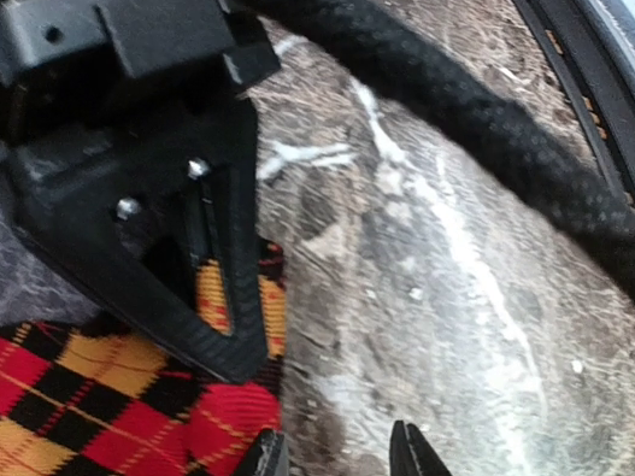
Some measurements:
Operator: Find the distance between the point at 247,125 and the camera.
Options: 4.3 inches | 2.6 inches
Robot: 4.3 inches
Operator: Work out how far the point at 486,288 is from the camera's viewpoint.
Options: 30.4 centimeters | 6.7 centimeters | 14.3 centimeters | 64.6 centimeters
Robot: 14.3 centimeters
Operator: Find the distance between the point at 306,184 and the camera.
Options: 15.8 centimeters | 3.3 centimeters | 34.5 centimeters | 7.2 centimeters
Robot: 15.8 centimeters
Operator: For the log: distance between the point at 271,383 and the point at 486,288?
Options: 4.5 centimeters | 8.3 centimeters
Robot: 8.3 centimeters
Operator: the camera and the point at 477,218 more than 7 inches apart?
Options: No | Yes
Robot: No
